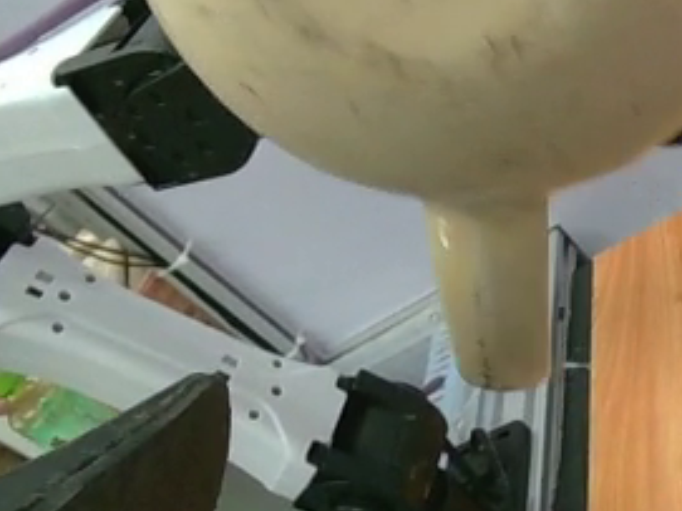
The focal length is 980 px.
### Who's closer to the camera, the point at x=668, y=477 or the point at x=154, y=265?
point at x=668, y=477

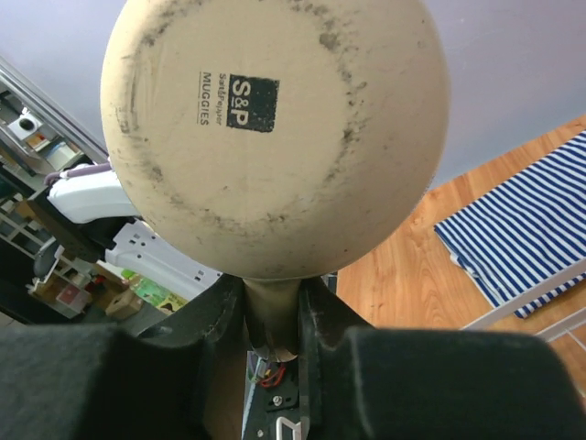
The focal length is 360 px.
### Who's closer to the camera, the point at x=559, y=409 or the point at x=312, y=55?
point at x=559, y=409

